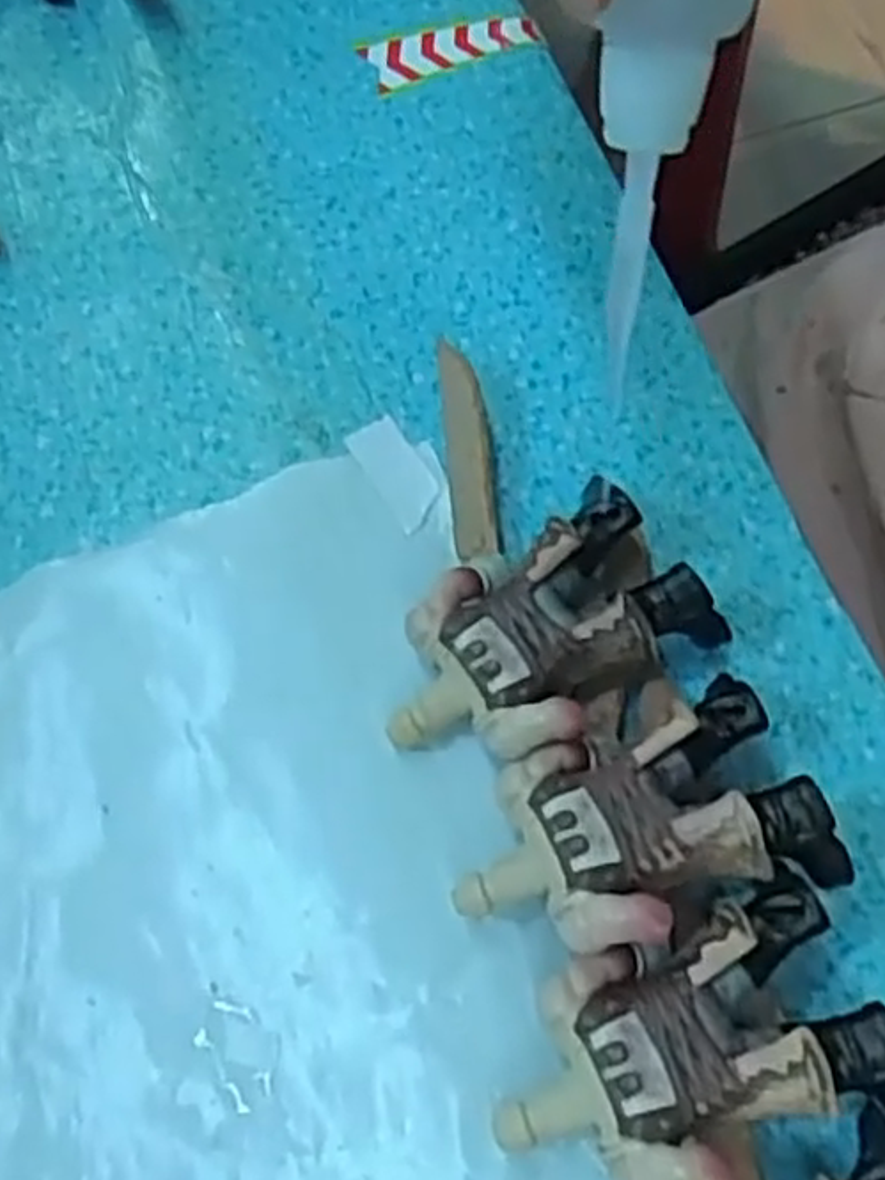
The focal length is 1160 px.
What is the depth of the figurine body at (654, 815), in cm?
19.3
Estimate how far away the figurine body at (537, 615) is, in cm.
21.2
